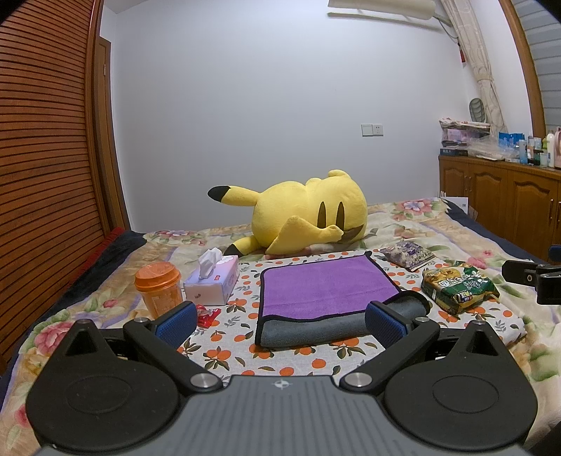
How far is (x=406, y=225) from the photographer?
3.141 ft

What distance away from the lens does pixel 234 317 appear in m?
0.494

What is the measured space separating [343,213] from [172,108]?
5.260 ft

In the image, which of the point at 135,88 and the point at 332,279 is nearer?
the point at 332,279

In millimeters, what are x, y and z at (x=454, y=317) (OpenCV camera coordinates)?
(317, 137, 394)

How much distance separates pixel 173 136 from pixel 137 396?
202.4 centimetres

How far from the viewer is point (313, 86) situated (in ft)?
5.385

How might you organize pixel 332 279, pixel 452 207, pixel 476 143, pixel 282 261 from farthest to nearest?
pixel 476 143, pixel 452 207, pixel 282 261, pixel 332 279

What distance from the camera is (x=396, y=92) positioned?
64.81 inches

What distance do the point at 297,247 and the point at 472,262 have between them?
21.04 inches

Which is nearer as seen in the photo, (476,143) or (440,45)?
(476,143)

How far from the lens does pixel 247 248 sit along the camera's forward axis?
880mm

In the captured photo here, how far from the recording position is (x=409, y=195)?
1.915 metres

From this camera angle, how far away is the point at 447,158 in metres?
1.678

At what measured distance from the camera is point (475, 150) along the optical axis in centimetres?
133.4

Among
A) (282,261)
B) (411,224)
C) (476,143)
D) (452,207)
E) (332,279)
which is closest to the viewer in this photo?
(332,279)

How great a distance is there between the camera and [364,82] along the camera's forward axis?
5.340 ft

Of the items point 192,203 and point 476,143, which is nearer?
point 476,143

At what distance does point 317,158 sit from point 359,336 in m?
1.615

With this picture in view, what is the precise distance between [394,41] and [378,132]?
85.3cm

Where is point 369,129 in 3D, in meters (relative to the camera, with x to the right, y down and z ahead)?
(0.649, -0.848, 1.748)

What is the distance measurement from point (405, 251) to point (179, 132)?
1749 millimetres

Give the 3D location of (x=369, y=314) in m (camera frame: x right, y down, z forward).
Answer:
(0.048, 0.039, 0.135)
